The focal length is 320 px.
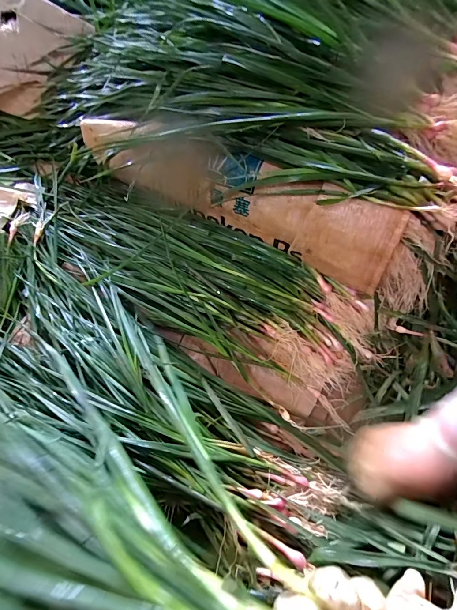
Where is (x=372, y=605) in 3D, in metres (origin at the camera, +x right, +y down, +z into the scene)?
(0.076, 0.158, 0.168)

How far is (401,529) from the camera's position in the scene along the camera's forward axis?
35.2cm

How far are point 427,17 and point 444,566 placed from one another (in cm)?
66.7

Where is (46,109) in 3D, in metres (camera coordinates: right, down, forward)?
(-0.386, -0.415, 0.680)

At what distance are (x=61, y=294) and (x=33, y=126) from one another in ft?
1.47

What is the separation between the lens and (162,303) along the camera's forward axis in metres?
0.54

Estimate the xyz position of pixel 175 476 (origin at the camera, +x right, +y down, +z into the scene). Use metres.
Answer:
(-0.063, 0.202, 0.377)

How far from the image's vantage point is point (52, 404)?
1.444 feet

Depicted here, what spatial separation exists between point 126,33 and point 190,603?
2.337 feet

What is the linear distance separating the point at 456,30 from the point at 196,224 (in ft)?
1.50

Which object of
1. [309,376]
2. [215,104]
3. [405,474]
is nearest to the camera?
[405,474]

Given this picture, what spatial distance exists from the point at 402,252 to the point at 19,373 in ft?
1.89

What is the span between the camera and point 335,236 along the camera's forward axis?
430mm

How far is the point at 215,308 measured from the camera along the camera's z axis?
0.53 m

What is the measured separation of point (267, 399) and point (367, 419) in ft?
0.46

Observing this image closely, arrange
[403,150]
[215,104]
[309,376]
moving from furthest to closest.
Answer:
1. [309,376]
2. [215,104]
3. [403,150]

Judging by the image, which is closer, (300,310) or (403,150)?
(403,150)

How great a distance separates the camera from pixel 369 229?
407 mm

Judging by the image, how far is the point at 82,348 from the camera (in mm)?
477

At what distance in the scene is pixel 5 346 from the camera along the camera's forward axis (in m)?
0.50

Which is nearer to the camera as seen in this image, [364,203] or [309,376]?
[364,203]

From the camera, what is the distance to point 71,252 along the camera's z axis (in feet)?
1.98

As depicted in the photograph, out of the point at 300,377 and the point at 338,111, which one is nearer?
the point at 338,111
